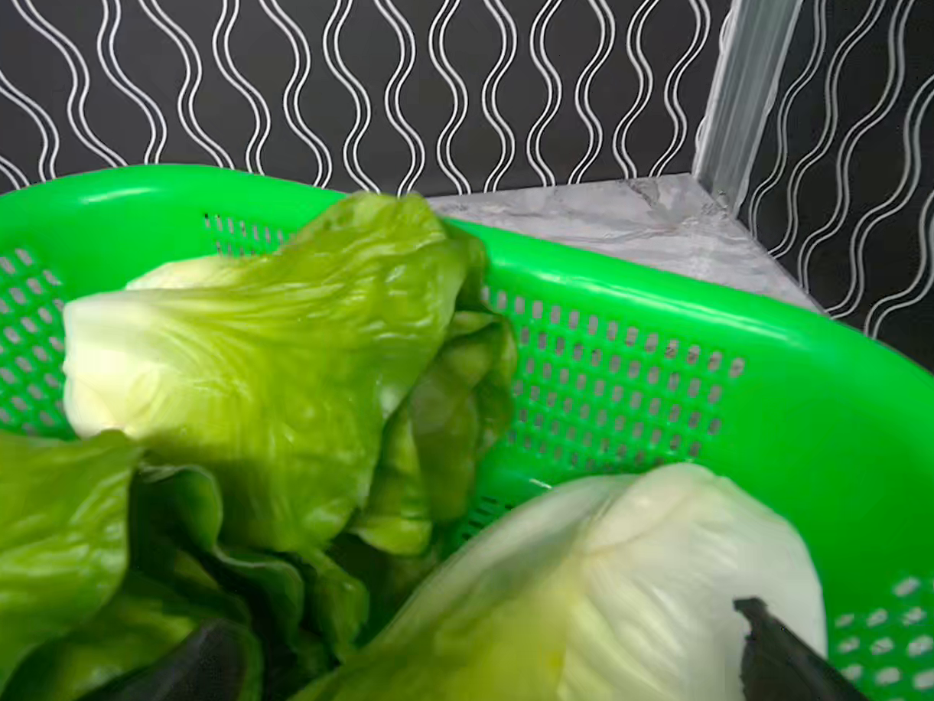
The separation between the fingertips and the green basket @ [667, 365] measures 13.4 cm.
